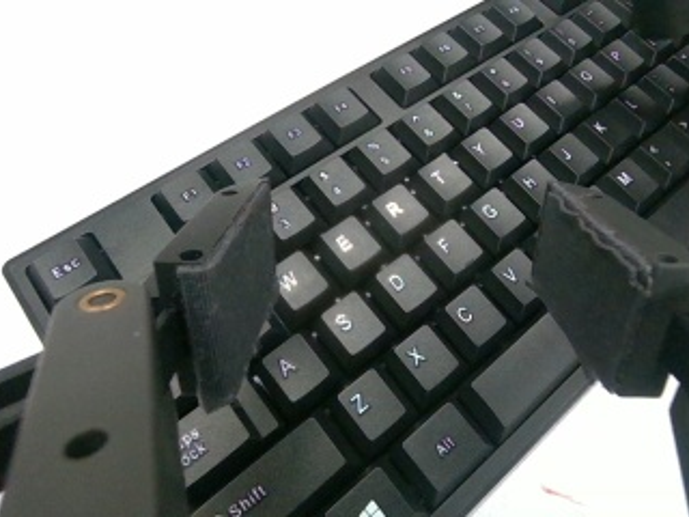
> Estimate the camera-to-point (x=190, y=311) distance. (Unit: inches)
3.0 in
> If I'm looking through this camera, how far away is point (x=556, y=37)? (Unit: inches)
7.0 in
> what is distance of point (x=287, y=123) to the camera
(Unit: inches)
6.0 in
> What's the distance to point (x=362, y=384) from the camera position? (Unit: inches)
4.7 in
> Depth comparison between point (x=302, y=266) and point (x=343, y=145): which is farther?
point (x=343, y=145)
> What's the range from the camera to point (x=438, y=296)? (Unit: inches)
5.2 in
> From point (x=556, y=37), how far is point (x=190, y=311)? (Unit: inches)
6.9 in
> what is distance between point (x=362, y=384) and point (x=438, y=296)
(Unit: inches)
1.3 in
